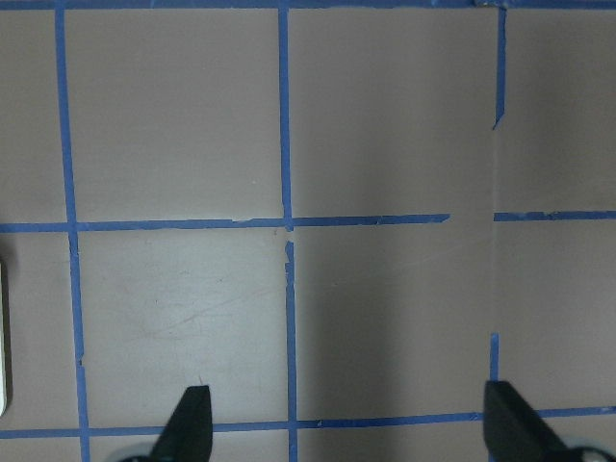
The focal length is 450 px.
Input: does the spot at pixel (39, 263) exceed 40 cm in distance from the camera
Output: yes
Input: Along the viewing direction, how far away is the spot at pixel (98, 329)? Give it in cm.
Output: 50.4 cm
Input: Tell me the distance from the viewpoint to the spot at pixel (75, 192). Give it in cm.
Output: 49.0 cm
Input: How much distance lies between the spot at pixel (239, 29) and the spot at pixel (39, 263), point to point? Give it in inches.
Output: 13.3 in
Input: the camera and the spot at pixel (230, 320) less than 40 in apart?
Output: yes
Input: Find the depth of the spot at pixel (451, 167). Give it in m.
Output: 0.505 m
